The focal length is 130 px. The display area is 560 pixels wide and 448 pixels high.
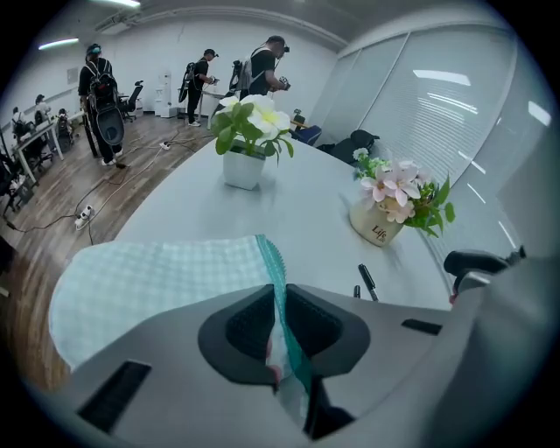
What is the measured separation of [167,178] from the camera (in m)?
0.192

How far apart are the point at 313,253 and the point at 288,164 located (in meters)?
0.284

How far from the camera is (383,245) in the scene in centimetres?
26.9

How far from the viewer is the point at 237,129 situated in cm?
14.2

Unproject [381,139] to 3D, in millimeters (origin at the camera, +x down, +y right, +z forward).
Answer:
(-681, 858, 828)

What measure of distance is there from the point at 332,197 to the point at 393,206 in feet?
0.527

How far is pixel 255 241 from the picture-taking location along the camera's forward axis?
0.578ft

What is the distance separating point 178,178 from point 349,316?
0.290 meters

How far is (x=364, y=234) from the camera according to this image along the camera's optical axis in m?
0.265

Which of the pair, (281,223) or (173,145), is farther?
(173,145)

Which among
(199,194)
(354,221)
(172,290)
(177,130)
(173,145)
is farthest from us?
(177,130)

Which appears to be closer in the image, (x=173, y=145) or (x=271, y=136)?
(x=271, y=136)

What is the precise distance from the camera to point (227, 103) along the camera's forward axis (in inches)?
5.35

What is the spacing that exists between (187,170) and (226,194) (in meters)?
0.106

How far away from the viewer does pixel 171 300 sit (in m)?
0.113

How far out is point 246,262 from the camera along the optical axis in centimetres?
15.5

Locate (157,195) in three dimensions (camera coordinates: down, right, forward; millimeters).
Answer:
(-41, -191, 165)
